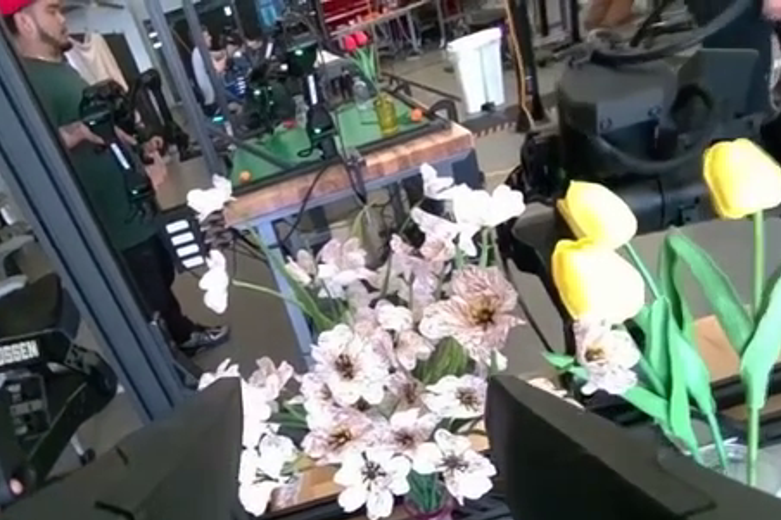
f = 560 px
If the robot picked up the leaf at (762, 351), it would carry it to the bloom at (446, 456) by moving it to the left in the frame.
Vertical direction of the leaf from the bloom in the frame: up
